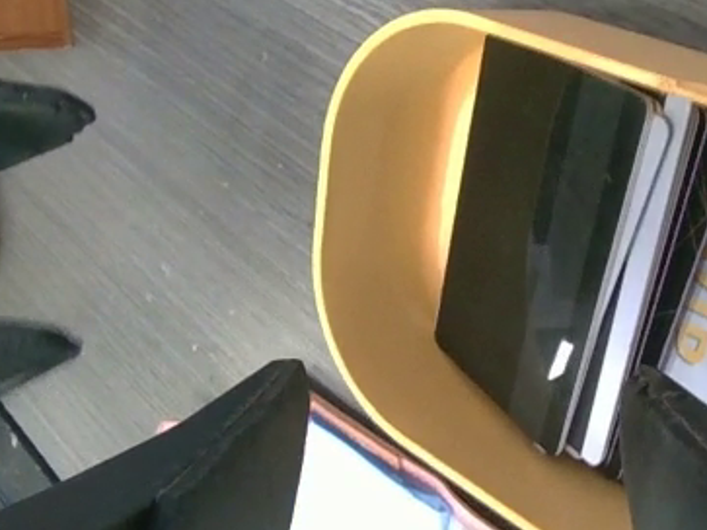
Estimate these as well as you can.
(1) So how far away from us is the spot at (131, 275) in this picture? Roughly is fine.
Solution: 379 mm
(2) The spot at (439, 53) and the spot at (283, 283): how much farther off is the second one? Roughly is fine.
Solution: 104 mm
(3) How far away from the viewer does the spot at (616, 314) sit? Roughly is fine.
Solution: 170 mm
